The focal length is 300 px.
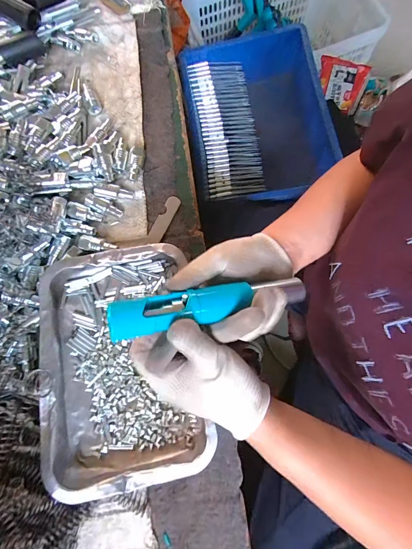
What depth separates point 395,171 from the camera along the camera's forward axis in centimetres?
26.2

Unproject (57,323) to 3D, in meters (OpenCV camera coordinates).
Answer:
(-0.182, 0.056, 0.390)

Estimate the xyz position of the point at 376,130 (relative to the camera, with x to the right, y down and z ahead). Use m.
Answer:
(0.195, -0.166, 0.324)

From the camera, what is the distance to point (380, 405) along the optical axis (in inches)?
11.95

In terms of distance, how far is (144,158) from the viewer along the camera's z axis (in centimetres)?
42.3

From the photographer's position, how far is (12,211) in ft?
1.270

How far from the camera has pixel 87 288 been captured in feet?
1.336

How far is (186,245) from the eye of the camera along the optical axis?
416mm

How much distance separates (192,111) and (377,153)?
48.8 centimetres

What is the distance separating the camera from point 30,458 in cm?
35.8

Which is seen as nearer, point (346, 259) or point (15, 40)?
point (346, 259)

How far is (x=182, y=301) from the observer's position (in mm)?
254

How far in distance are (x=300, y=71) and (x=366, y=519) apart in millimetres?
730

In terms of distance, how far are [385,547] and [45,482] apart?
31.9 centimetres

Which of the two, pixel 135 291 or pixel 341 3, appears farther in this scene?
pixel 341 3

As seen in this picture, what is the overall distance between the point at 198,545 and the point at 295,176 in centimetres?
63.0

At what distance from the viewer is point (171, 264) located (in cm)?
41.0

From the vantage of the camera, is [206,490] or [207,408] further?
[206,490]

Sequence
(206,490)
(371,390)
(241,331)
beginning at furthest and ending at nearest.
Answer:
1. (206,490)
2. (371,390)
3. (241,331)

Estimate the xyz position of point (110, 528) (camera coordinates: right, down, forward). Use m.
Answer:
(-0.104, 0.274, 0.381)

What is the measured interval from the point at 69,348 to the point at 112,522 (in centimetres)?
19.3

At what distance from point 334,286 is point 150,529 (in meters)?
0.333

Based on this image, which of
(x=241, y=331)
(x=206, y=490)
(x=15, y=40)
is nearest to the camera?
(x=241, y=331)
